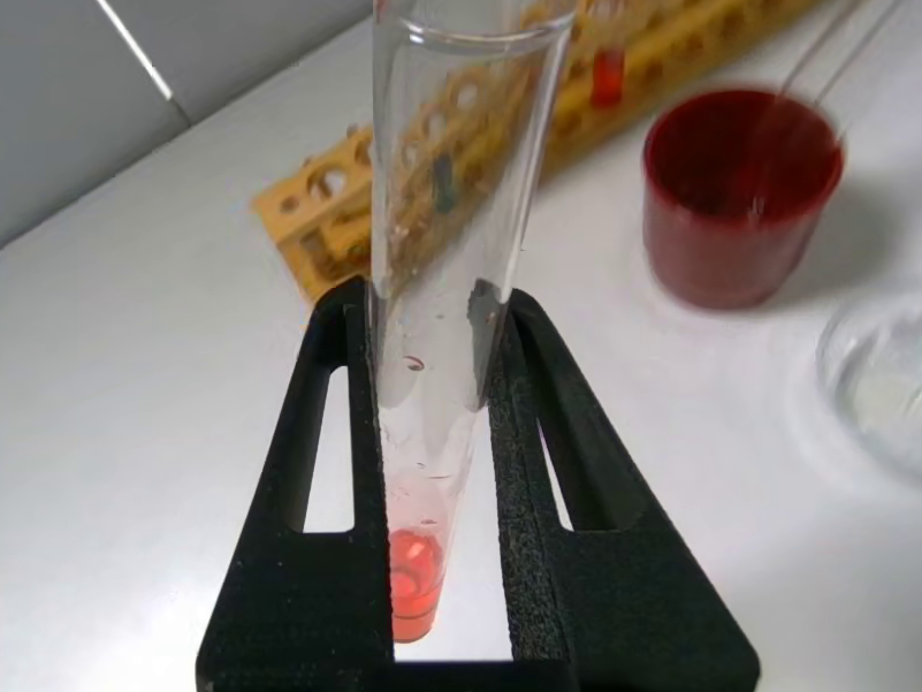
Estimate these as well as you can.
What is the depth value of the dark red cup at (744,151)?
It's 0.370m away.
